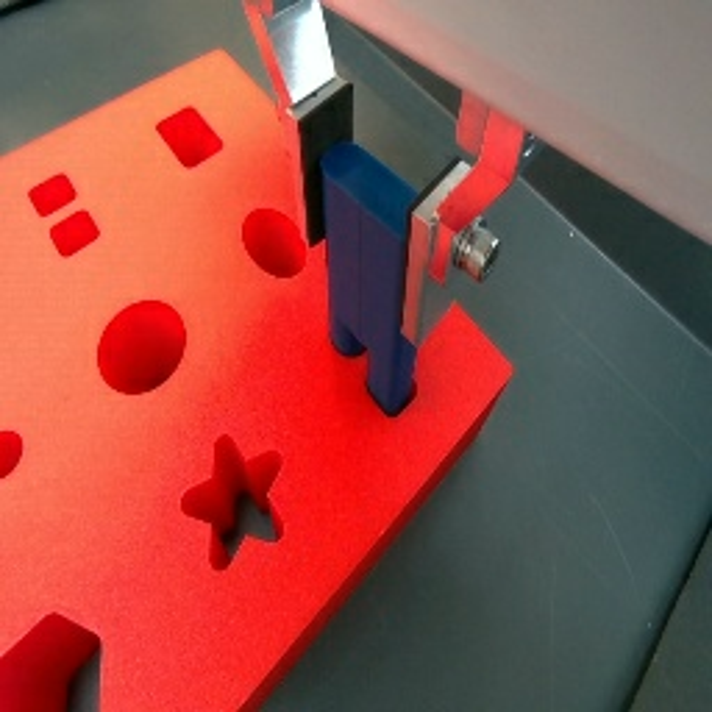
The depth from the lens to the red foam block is 0.160 m.
